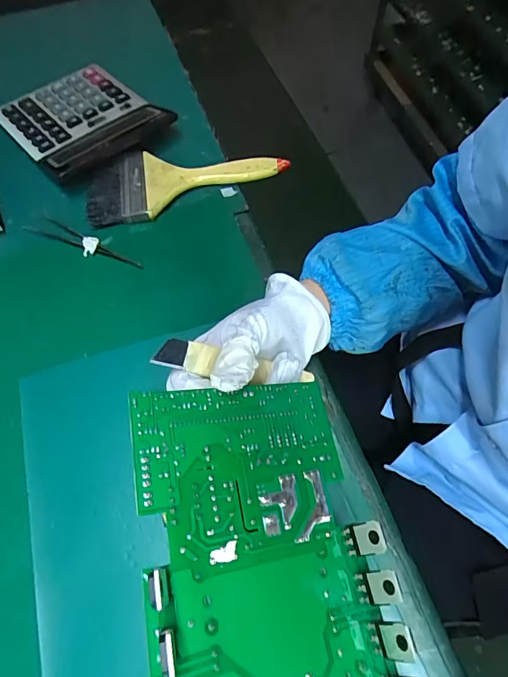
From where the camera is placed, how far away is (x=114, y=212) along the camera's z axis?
0.434m

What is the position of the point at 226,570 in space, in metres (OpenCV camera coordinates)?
(-0.013, 0.112, 0.202)

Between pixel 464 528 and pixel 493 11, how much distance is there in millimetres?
1268

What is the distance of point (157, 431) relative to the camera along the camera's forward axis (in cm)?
22.3

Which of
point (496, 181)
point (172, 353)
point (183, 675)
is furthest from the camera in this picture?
point (496, 181)

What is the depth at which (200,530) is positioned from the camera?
208mm

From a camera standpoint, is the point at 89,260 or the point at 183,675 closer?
the point at 183,675

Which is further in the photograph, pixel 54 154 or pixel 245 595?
pixel 54 154

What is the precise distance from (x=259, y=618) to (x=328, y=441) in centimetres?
9.8

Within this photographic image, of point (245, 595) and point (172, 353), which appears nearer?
point (245, 595)

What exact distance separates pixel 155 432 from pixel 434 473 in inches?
12.51

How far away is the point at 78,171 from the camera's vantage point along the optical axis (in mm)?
442

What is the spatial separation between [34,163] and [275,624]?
0.493 metres

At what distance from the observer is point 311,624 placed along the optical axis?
0.205 meters

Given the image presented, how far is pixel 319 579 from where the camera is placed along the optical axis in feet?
0.709

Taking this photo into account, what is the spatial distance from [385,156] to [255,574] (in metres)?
1.642

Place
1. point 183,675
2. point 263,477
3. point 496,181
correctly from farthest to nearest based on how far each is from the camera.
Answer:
point 496,181 > point 263,477 > point 183,675

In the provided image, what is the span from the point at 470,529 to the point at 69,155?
541 mm

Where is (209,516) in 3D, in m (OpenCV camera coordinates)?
(-0.023, 0.090, 0.212)

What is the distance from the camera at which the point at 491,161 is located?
294 millimetres

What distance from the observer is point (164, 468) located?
0.708 feet

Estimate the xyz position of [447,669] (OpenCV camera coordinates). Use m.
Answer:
(0.119, 0.203, 0.257)

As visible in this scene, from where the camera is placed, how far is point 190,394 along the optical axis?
23.8 centimetres
